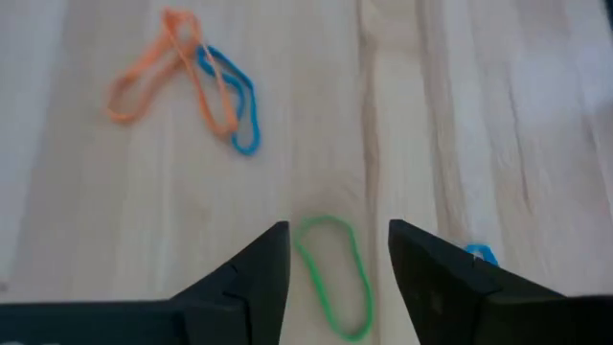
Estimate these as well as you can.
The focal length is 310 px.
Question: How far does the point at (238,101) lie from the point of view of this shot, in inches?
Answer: ~7.7 in

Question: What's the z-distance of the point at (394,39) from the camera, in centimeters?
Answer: ~22.7 cm

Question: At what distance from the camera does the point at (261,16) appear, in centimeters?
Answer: ~21.1 cm

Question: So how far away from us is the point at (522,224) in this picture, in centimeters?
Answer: ~21.1 cm

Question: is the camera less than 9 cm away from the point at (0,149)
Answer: no

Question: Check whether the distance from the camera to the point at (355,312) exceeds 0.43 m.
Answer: no

